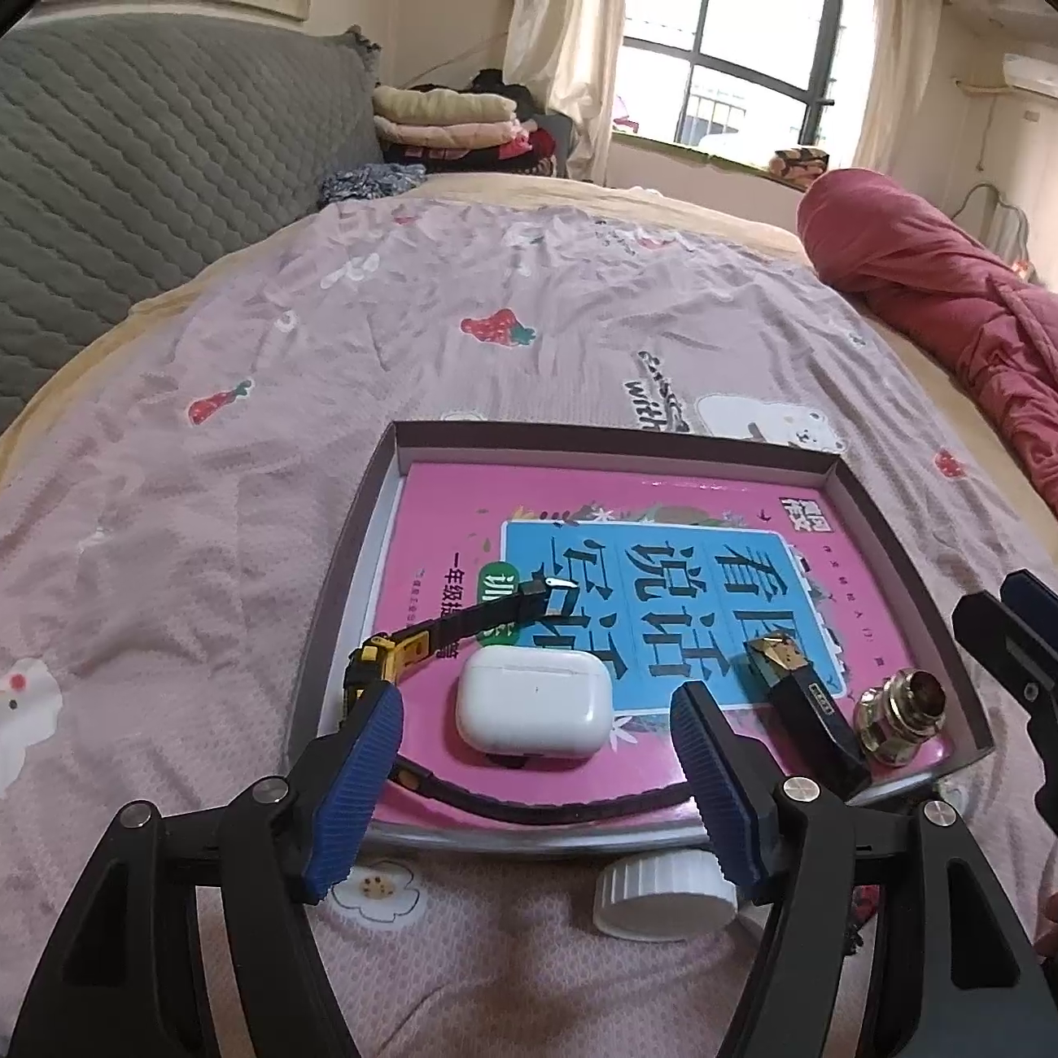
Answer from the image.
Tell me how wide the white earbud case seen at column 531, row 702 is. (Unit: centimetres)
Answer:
5.9
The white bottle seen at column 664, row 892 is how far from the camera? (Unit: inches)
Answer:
5.0
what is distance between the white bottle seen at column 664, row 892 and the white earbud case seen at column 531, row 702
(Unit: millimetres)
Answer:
83
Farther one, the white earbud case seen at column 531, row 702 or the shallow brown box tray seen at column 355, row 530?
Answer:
shallow brown box tray
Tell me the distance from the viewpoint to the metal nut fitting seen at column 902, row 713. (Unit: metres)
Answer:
0.172
